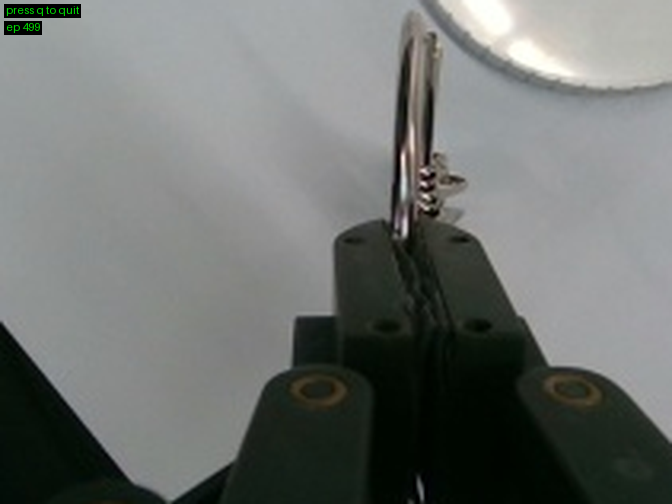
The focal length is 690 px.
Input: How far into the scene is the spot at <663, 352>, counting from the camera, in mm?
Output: It's 285 mm away.
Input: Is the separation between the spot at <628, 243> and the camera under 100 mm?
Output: no
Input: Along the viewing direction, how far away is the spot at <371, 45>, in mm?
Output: Roughly 288 mm.
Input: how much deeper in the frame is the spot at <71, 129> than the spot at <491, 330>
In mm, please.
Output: My estimate is 226 mm.
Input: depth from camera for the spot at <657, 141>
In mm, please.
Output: About 277 mm.
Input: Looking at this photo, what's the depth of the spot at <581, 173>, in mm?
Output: That's 282 mm.
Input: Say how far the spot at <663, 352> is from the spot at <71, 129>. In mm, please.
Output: About 273 mm.
